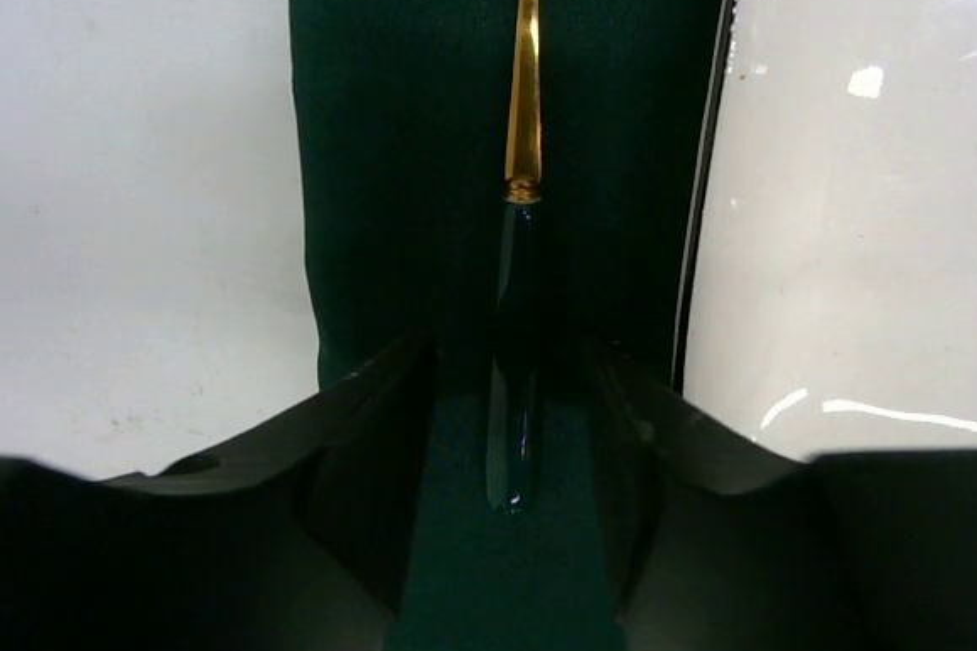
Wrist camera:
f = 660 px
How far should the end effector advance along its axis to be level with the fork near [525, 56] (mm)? 39
